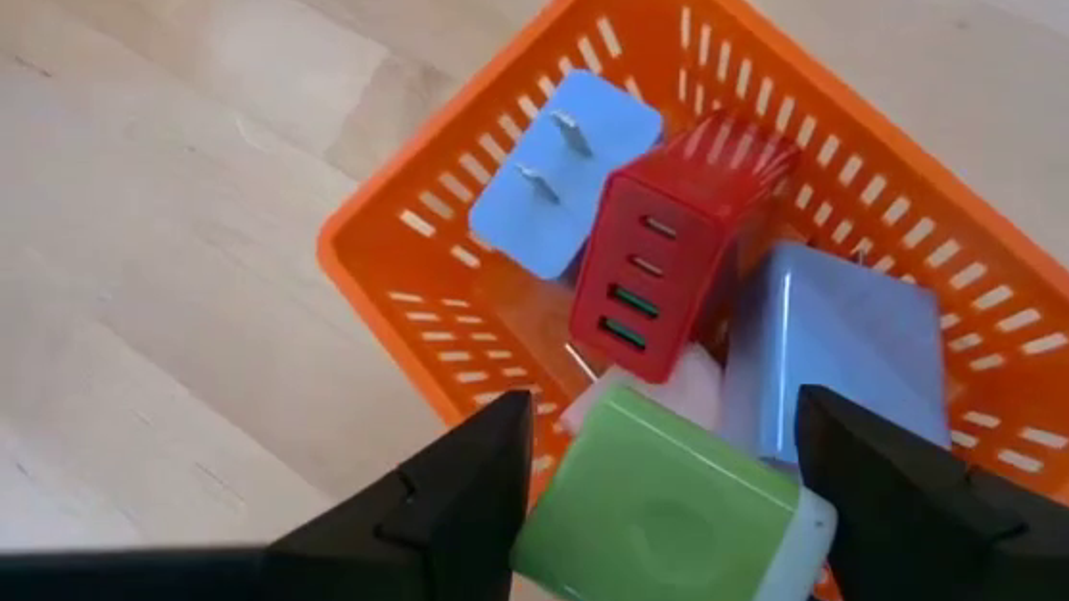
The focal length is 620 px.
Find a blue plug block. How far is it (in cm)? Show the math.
Location: (557, 152)
Edge pixels: (507, 253), (623, 90)
Apparent span = √((623 - 507)² + (253 - 90)²) = 200 px
Actual span ≈ 4.5 cm
Distance from the camera = focal length · actual span / apparent span = 620 · 4.5 / 200 = 13.9 cm
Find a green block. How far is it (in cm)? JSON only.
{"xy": [653, 507], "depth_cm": 7.7}
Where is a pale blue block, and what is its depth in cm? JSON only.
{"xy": [833, 361], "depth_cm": 12.1}
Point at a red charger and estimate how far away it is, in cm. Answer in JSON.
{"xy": [661, 239], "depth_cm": 12.0}
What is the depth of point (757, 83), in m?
0.144
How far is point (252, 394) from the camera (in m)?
0.210
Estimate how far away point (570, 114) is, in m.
0.142
